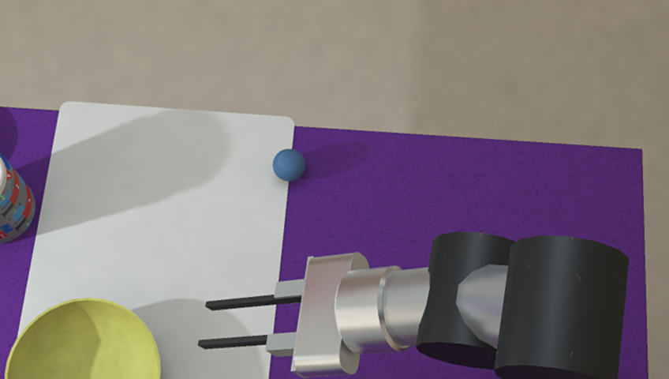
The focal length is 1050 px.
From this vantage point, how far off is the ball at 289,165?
4.2 ft
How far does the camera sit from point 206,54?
7.7 ft
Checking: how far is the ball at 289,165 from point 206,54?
3.7 ft
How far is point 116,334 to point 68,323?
0.2 ft
